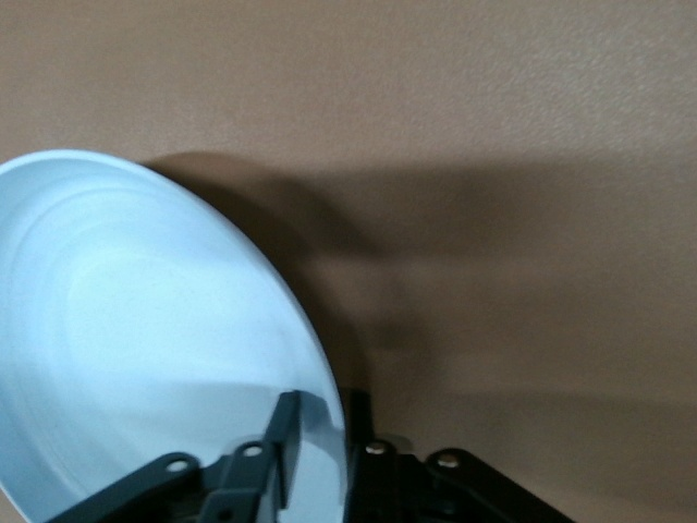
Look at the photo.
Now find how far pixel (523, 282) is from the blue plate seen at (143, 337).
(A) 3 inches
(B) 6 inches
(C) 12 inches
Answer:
(B) 6 inches
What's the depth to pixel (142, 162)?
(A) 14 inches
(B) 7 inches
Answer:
(B) 7 inches
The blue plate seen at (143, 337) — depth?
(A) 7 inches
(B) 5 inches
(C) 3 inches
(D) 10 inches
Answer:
(A) 7 inches
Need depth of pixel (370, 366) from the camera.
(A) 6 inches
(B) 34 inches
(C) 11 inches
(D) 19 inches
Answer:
(A) 6 inches
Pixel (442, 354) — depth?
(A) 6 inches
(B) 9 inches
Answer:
(A) 6 inches
